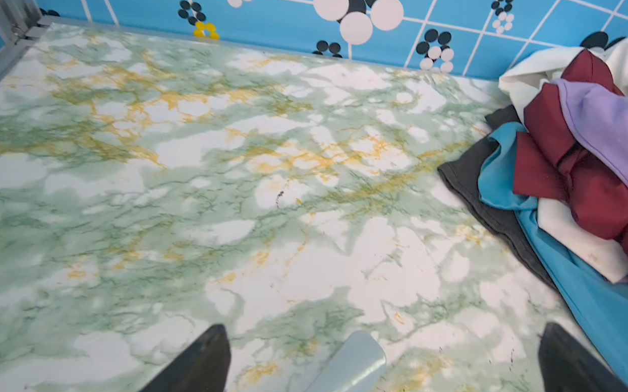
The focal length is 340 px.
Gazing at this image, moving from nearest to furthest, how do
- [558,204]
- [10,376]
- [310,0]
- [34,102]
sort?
[10,376], [558,204], [34,102], [310,0]

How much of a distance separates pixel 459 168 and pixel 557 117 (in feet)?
0.45

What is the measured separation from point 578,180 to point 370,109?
286mm

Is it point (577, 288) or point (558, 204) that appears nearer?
point (577, 288)

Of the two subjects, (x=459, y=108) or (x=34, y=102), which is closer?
(x=34, y=102)

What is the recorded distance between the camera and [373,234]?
383 mm

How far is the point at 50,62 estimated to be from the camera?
479 millimetres

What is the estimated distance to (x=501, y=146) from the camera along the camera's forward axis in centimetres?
41.8

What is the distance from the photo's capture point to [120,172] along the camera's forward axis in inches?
15.90

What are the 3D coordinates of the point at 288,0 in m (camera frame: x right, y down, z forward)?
(-0.039, -0.286, 0.514)

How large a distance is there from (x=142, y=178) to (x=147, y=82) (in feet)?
0.48

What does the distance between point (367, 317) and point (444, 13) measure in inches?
18.06

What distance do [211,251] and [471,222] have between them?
0.30 metres

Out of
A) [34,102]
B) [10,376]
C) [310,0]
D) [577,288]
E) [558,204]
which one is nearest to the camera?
[10,376]

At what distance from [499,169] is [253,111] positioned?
342 millimetres

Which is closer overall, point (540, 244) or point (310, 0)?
point (540, 244)

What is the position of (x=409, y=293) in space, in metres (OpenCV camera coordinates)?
(0.101, 0.093, 0.351)

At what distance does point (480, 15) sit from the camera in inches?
19.84

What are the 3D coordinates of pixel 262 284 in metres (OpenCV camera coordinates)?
(-0.044, 0.076, 0.349)

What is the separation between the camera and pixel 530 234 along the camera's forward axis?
378 millimetres

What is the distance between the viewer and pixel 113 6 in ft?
1.78

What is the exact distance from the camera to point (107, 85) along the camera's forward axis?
468 millimetres

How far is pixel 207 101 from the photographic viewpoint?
47.0 cm
